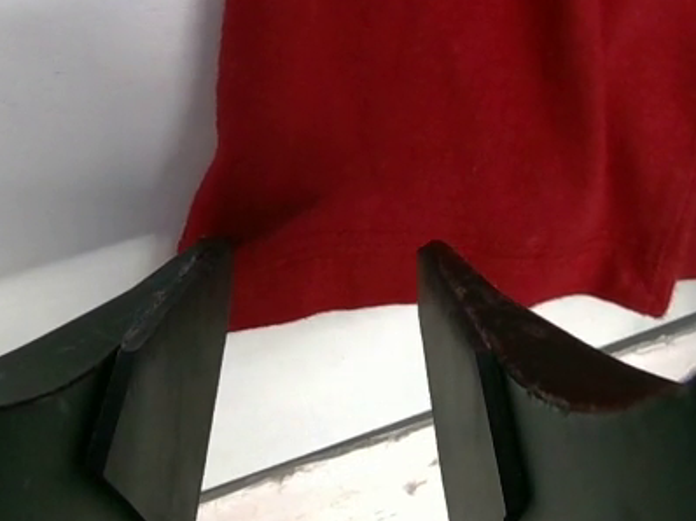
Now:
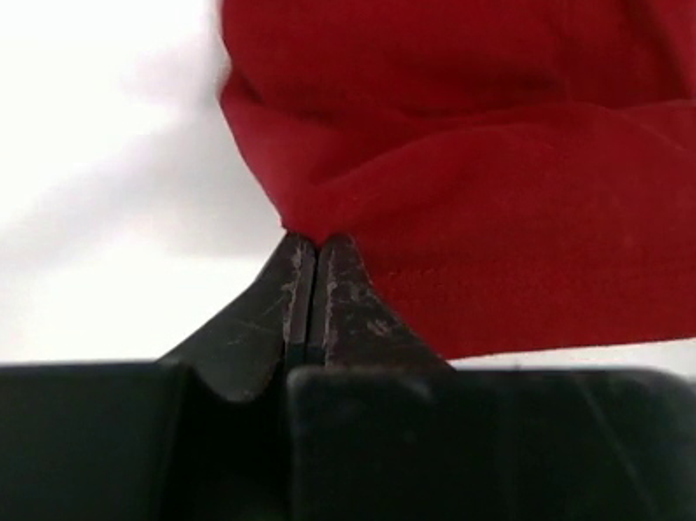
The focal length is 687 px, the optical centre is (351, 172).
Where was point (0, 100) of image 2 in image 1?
[38, 78]
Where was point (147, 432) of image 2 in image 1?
on the gripper
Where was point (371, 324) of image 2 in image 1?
on the gripper
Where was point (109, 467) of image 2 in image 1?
on the gripper
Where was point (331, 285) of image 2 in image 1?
on the gripper
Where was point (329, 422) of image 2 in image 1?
on the gripper
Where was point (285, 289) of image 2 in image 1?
on the gripper
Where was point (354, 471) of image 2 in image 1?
on the gripper
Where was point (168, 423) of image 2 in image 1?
on the gripper
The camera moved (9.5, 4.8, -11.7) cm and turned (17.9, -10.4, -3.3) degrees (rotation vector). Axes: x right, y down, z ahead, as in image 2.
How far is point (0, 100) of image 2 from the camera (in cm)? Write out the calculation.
In image 1: (38, 78)
Lens distortion: small
Without the rotation = (38, 78) rotated by (-17.9, 10.4, 3.3) degrees = (178, 281)
Disparity in y = 281 − 100 = 181 px
Pixels from centre = 281 − 172 = 109 px
Depth = (focal length × move down − pixels from centre × move ahead) ÷ disparity = (687 × 4.8 − 109 × (-11.7)) ÷ 181 = (3297.6 − (-1275.3)) ÷ 181 = 4572.9 ÷ 181 = 25.3 cm
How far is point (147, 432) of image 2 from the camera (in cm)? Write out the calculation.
In image 1: it moves with the camera, so can't triangulate
Depth ≈ 3.6 cm
